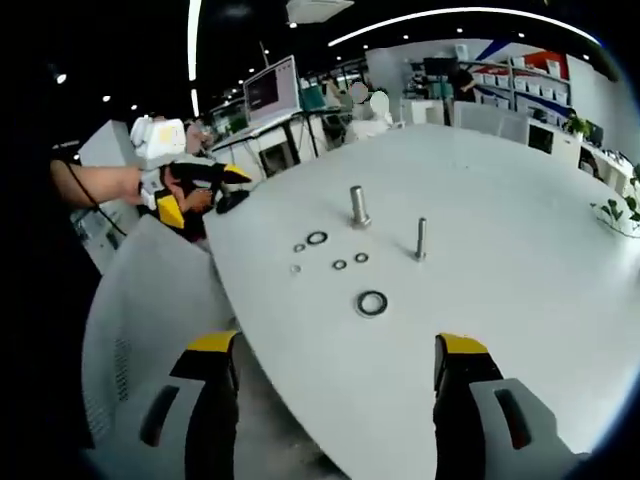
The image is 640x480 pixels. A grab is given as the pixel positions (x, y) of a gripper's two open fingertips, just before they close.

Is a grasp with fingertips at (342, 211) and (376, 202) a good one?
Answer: Yes

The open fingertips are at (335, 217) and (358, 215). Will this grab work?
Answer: No

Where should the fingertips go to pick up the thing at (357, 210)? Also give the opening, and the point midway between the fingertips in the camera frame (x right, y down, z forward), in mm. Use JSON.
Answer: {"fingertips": [[348, 206], [370, 205]], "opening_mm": 34, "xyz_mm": [48, -59, 316]}

